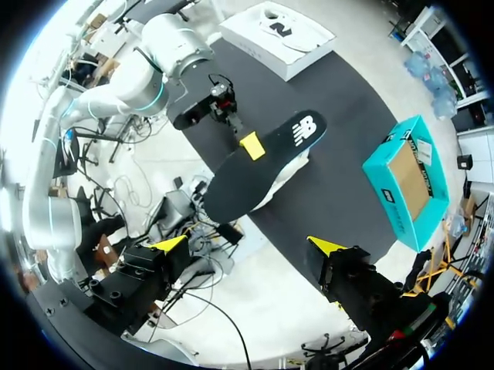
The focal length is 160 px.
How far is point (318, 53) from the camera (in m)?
0.42
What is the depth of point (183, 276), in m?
1.10
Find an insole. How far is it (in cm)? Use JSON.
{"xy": [258, 165], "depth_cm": 25.1}
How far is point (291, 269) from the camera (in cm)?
130.4
